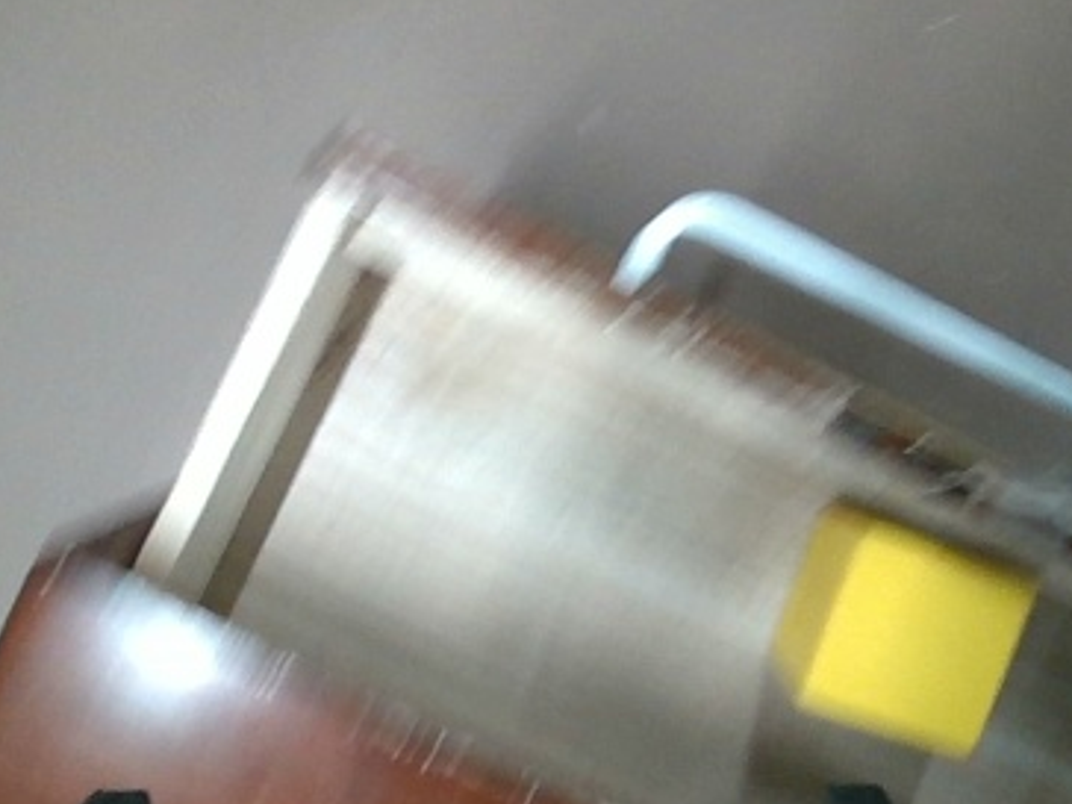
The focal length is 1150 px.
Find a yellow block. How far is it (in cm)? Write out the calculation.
Position in the image: (896, 637)
Opposite edges: (793, 595), (1003, 673)
Size in pixels = √((1003 - 793)² + (673 - 595)²) = 224 px
Actual size ≈ 5.9 cm
Depth = focal length · actual size / size in pixels = 1150 · 5.9 / 224 = 30.3 cm
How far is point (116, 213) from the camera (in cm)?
45.9
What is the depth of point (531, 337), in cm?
33.4
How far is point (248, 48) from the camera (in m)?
0.452
